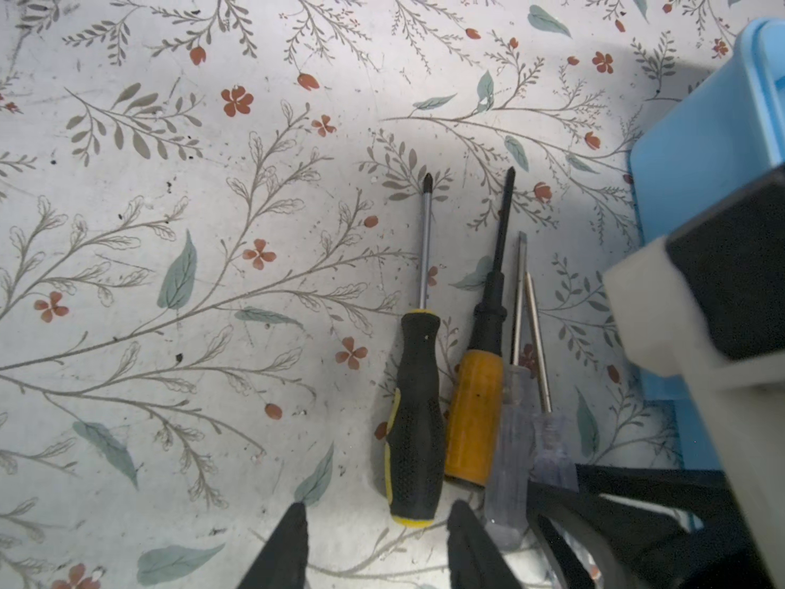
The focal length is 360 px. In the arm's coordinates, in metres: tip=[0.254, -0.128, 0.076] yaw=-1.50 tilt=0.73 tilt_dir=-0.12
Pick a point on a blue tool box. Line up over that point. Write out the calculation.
Blue tool box: at (704, 131)
Where the gripper would land: (347, 481)
Error right in the picture ≈ 0.167 m
Error up in the picture ≈ 0.152 m
Picture right, in the arm's axes = (cos(yaw), sin(yaw)) = (cos(-1.50), sin(-1.50)) = (0.071, -0.997)
Picture up, in the arm's axes = (-sin(yaw), cos(yaw)) = (0.997, 0.071)
Move = error right · picture right + error up · picture up = 0.167 · (0.071, -0.997) + 0.152 · (0.997, 0.071) = (0.163, -0.156) m
New position = tip + move = (0.254, -0.128) + (0.163, -0.156) = (0.417, -0.284) m
Distance to move = √(0.163² + (-0.156)²) = 0.226 m
Lined up before the move (within 0.02 m)? 0.226 ≥ 0.02, so no
